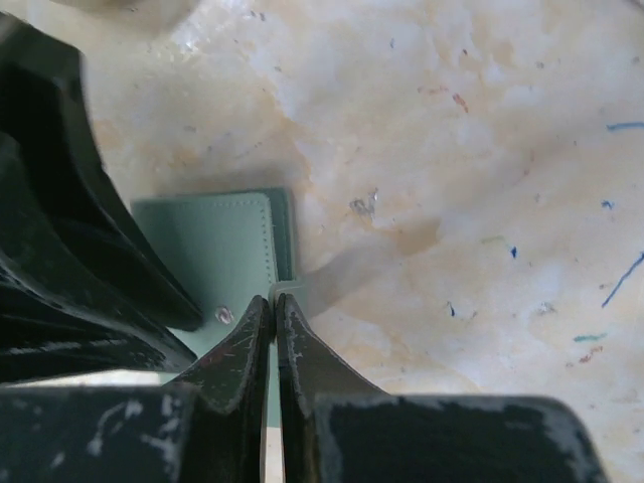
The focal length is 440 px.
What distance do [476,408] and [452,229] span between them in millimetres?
155

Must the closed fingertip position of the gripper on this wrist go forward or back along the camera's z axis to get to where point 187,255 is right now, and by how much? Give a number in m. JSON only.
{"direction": "forward", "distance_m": 0.040}

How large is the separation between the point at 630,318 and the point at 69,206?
20.8cm

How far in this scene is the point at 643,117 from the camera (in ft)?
0.524

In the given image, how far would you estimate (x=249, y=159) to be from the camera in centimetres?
19.5

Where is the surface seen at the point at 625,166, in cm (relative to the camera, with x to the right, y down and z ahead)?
(10.8, -2.7, 16.4)

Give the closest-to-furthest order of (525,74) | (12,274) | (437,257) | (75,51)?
(12,274) < (75,51) < (525,74) < (437,257)

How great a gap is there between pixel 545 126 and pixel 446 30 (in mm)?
51

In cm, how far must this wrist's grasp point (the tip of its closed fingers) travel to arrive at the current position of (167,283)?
5.2

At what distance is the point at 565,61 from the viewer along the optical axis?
0.161m

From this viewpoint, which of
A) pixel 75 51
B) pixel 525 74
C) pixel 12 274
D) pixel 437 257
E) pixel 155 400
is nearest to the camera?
pixel 155 400

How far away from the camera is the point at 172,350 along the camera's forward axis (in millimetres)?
159

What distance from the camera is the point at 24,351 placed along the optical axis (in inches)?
5.27

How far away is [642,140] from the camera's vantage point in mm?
161

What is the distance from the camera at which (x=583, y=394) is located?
0.601ft

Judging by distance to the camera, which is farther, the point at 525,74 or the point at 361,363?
the point at 361,363

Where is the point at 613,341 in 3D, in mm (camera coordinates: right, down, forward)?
(113, 39, 176)

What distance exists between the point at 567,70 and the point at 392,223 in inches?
3.25

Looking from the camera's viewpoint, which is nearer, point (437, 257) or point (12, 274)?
point (12, 274)

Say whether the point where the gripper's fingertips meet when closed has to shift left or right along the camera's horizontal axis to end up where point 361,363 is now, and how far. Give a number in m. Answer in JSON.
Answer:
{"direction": "right", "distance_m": 0.034}

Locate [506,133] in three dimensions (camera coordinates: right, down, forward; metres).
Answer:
(0.069, -0.041, 0.170)

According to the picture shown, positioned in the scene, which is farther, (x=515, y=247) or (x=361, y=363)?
(x=361, y=363)

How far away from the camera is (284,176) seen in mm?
193

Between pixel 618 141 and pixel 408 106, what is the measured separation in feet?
0.246

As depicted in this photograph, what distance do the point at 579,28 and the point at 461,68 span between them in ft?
0.129

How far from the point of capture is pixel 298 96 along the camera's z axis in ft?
0.605

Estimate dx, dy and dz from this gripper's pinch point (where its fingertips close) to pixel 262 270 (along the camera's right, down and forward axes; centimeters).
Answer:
(-1.0, -0.9, 3.7)
